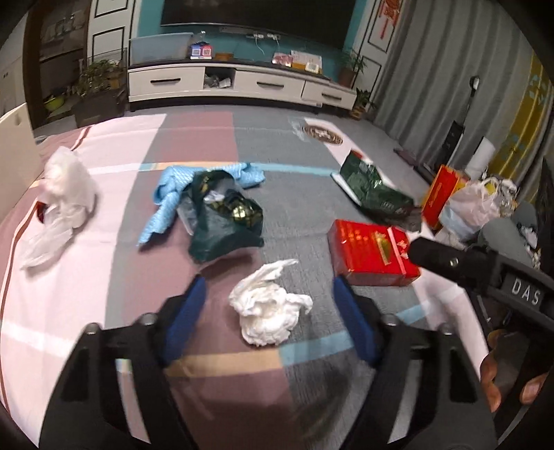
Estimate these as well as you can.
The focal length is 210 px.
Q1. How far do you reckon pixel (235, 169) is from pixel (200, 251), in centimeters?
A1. 11.9

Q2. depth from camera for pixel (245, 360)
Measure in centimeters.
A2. 11.5

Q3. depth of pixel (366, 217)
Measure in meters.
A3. 0.235

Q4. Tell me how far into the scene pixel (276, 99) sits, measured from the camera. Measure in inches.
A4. 63.6

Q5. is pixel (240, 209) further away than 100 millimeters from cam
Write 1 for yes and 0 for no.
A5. 1

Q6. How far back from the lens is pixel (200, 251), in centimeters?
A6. 11.4

